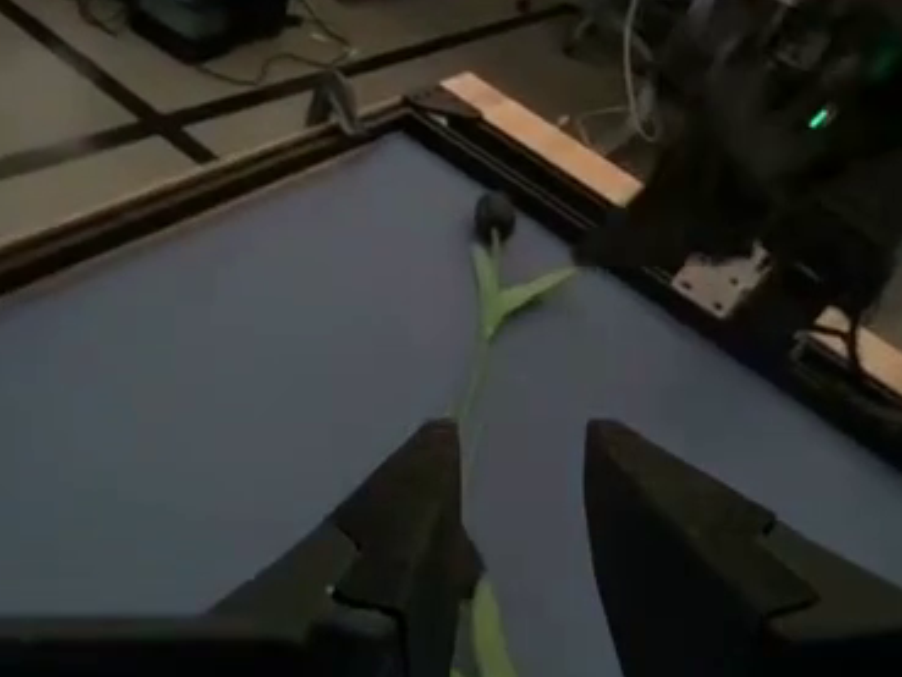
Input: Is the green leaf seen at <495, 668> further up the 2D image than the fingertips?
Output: No.
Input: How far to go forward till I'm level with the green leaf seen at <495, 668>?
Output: Approximately 189 millimetres.
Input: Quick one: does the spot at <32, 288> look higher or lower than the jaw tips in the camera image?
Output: Higher.
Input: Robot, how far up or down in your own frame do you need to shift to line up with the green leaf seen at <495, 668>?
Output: 217 millimetres down.
